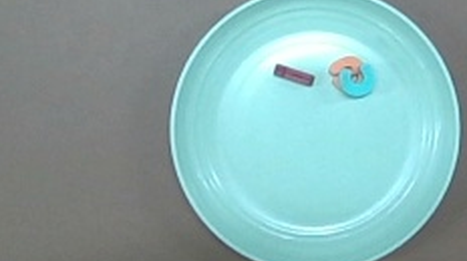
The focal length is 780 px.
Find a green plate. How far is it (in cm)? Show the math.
Position in the image: (264, 179)
Edges: (170, 129), (459, 129)
Size in pixels = 459 - 170 = 289 px
Actual size ≈ 19.9 cm
Distance = focal length × actual size / size in pixels = 780 × 19.9 / 289 = 53.7 cm
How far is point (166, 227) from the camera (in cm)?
55.1
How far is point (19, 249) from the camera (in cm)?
54.4
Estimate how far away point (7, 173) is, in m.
0.543
